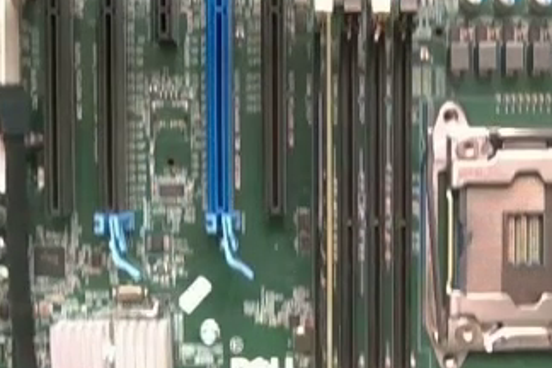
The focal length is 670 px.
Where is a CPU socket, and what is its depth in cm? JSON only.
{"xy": [522, 222], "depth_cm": 25.5}
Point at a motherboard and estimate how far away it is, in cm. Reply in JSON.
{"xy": [336, 169], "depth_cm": 25.4}
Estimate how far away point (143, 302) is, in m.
0.257
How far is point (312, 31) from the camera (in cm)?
25.4
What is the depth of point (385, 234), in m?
0.255
